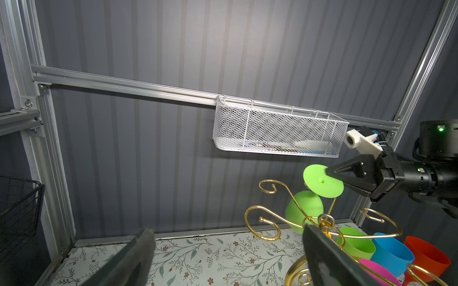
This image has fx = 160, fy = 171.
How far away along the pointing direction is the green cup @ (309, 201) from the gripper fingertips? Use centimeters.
19.5 centimeters
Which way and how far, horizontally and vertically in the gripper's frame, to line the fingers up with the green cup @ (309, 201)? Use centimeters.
right: 17.7 centimeters, down: 17.3 centimeters
